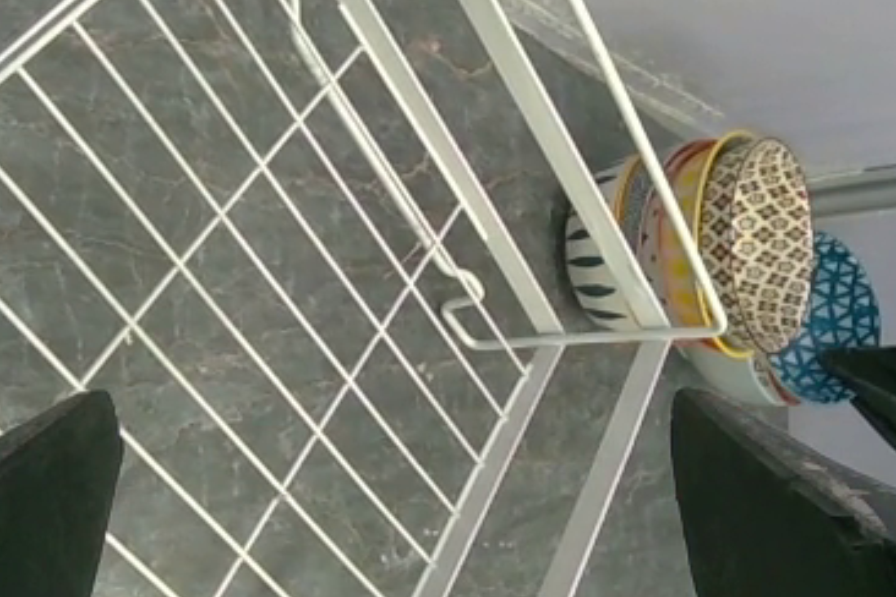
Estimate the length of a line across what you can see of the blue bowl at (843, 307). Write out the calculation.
True size ~ 10.1 cm
Opposite edges: (805, 400), (857, 260)
Apparent size = sqrt((857 - 805)**2 + (400 - 260)**2) = 149 px
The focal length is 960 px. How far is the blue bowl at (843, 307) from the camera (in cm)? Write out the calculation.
Depth = focal length * true size / apparent size = 960 * 10.1 / 149 = 65.1 cm
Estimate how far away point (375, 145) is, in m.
0.446
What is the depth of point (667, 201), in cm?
36.9
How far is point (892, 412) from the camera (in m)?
0.589
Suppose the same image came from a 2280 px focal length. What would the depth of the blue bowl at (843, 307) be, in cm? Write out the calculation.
Depth = focal length * true size / apparent size = 2280 * 10.1 / 149 = 154.6 cm
